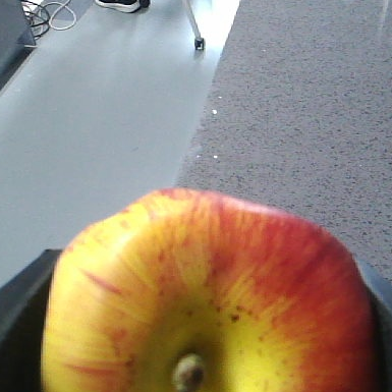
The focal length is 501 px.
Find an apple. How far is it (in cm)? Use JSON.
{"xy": [210, 309], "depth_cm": 9.1}
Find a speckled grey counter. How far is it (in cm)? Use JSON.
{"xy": [388, 86], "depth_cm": 70.2}
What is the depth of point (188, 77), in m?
2.151
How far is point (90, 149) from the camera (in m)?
1.896
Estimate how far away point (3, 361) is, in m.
0.079
